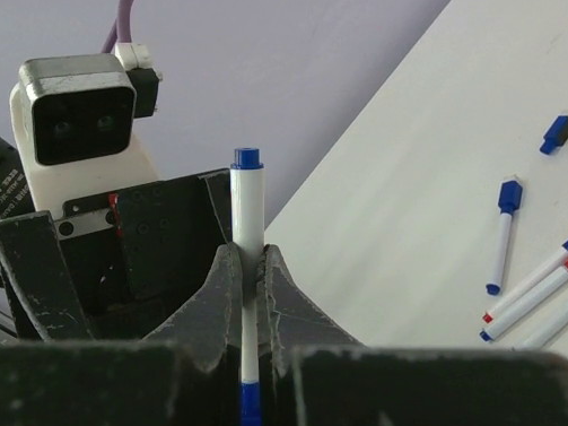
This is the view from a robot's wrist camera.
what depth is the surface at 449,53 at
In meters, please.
approximately 0.687 meters
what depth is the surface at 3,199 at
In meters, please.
approximately 0.247 meters
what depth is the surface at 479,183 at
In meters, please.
approximately 0.463 meters
